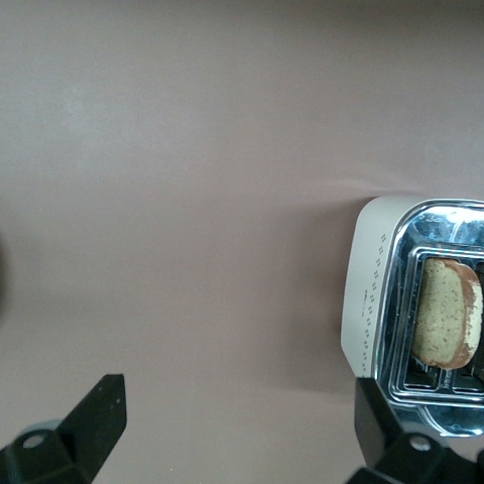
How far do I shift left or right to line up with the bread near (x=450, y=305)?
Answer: My estimate is 18.1 cm to the right.
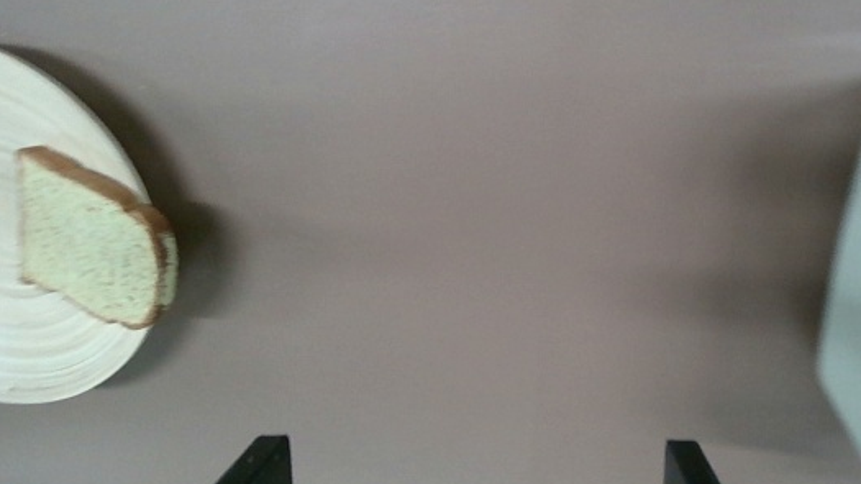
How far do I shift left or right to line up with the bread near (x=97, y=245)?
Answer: My estimate is 30.0 cm to the left.
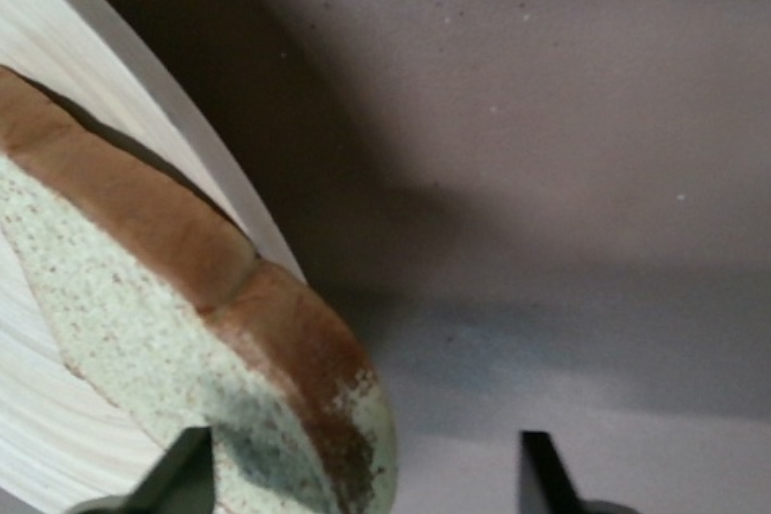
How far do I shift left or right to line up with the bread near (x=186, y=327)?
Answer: My estimate is 3.4 cm to the left.
